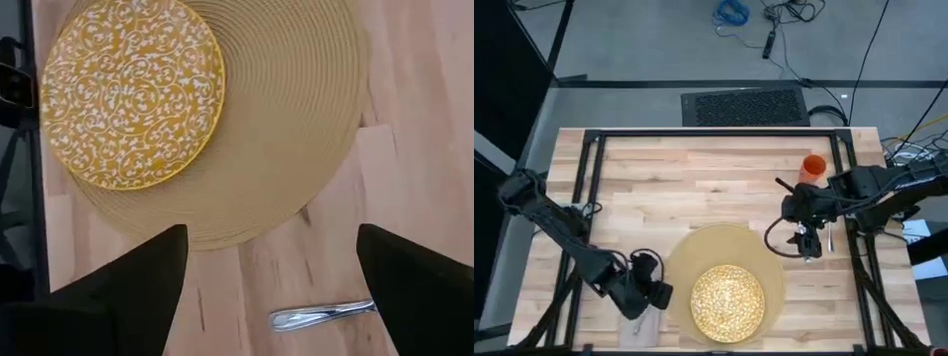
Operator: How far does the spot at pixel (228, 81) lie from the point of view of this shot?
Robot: about 35.0 cm
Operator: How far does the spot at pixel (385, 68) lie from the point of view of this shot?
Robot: about 32.1 cm
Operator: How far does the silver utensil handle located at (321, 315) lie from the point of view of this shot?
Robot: about 31.4 cm
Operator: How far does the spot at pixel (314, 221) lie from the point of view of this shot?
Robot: about 32.4 cm
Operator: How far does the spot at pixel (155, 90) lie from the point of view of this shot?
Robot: about 35.9 cm
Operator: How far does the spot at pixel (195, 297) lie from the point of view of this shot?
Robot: about 34.2 cm
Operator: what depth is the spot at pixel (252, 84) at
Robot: about 34.5 cm
